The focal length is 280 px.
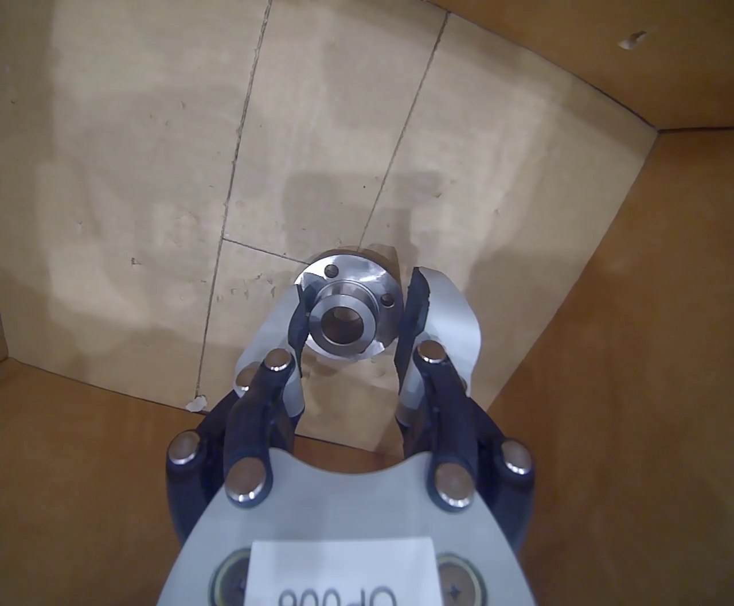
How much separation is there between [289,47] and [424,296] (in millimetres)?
107

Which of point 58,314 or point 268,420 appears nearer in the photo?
point 268,420

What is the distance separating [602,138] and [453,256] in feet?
0.28

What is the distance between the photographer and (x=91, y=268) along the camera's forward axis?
128 millimetres

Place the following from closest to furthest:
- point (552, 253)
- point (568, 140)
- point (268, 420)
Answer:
1. point (268, 420)
2. point (568, 140)
3. point (552, 253)

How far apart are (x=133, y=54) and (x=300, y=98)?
2.60 inches

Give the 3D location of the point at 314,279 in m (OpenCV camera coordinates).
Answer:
(-0.020, -0.007, 0.125)

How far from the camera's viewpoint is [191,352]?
0.488ft

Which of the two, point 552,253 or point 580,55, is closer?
point 580,55

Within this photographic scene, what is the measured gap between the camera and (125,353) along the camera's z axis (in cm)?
14.7

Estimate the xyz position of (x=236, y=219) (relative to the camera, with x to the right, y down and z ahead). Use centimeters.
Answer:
(-5.4, -3.3, 12.2)

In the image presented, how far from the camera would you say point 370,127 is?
0.11 m

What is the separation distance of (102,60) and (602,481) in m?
0.26

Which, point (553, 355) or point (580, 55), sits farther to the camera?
point (553, 355)

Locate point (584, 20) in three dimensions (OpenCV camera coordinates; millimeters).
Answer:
(70, -84, 73)

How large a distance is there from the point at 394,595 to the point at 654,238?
6.06 inches

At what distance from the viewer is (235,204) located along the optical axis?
0.12m

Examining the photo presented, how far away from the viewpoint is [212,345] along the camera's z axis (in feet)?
0.48

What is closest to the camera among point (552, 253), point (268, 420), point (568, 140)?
point (268, 420)

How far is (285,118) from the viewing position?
0.11m

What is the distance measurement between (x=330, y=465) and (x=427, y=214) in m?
0.15

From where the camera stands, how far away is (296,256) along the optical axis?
13.0 centimetres

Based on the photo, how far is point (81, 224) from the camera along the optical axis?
0.394 feet
